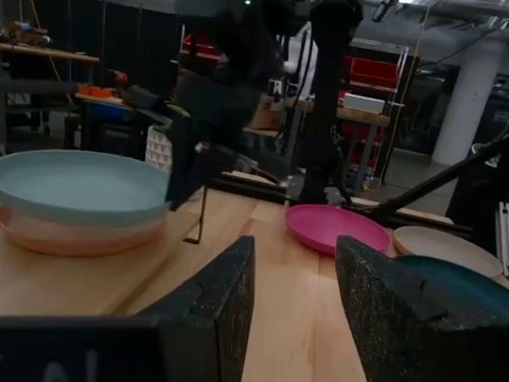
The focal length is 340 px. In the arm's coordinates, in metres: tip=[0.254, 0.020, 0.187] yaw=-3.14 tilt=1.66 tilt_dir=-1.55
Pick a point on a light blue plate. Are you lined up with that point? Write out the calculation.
Light blue plate: at (77, 180)
Spot straight below the gripper: below the picture
Gap right in the picture ≈ -0.247 m
Gap up in the picture ≈ 0.332 m
Picture right, in the arm's axes = (cos(yaw), sin(yaw)) = (cos(-3.14), sin(-3.14)) = (-1.000, -0.002)
Picture up, in the arm's axes = (-sin(yaw), cos(yaw)) = (0.002, -1.000)
Move = gap right × picture right + gap up × picture up = -0.247 × (-1.000, -0.002) + 0.332 × (0.002, -1.000) = (0.248, -0.332) m
Goal = tip + move = (0.254, 0.020) + (0.248, -0.332) = (0.502, -0.312) m
Distance to move = √(0.248² + (-0.332)²) = 0.414 m
Lined up (within 0.02 m)? 0.414 ≥ 0.02, so no
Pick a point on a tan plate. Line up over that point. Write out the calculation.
Tan plate: at (60, 236)
Spot straight below the gripper: below the picture
Gap right in the picture ≈ -0.196 m
Gap up in the picture ≈ 0.210 m
Picture right, in the arm's axes = (cos(yaw), sin(yaw)) = (cos(-3.14), sin(-3.14)) = (-1.000, -0.002)
Picture up, in the arm's axes = (-sin(yaw), cos(yaw)) = (0.002, -1.000)
Move = gap right × picture right + gap up × picture up = -0.196 × (-1.000, -0.002) + 0.210 × (0.002, -1.000) = (0.196, -0.210) m
Goal = tip + move = (0.254, 0.020) + (0.196, -0.210) = (0.450, -0.190) m
Distance to move = √(0.196² + (-0.210)²) = 0.287 m
Lined up to begin with (within 0.02 m)? 0.287 ≥ 0.02, so no
